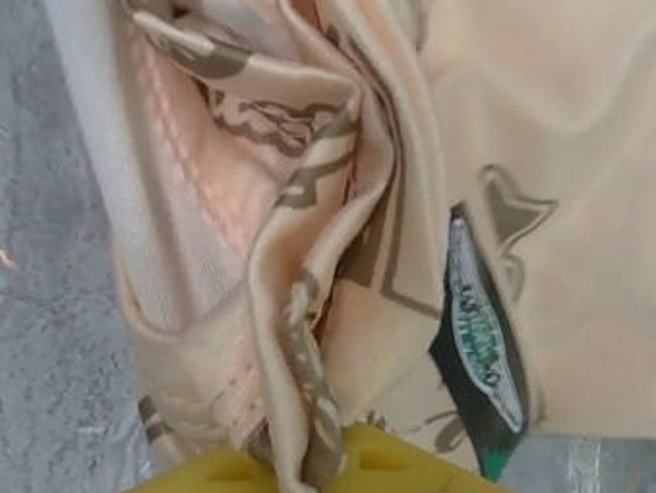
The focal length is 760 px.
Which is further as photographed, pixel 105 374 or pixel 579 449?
pixel 579 449

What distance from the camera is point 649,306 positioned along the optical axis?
7.14 inches

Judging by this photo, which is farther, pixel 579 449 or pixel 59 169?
pixel 579 449

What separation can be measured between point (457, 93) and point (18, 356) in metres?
0.12

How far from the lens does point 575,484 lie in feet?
0.68

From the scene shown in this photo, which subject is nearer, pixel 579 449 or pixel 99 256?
pixel 99 256

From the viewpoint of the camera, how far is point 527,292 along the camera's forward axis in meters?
0.18

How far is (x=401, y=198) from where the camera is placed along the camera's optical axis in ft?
0.33

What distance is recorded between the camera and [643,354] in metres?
0.18

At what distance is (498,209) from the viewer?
171 mm

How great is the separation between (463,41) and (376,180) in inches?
3.14

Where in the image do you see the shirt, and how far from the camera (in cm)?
(602, 8), 17.1 cm

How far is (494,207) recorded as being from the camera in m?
0.17

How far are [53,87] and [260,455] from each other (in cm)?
11.9

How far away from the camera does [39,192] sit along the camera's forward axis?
0.17 metres

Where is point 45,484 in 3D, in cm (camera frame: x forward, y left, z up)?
(17.9, 6.7, -5.6)

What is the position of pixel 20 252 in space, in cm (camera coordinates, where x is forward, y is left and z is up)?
(17.3, 7.2, -0.1)

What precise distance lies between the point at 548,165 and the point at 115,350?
0.359ft

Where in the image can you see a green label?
(484, 348)
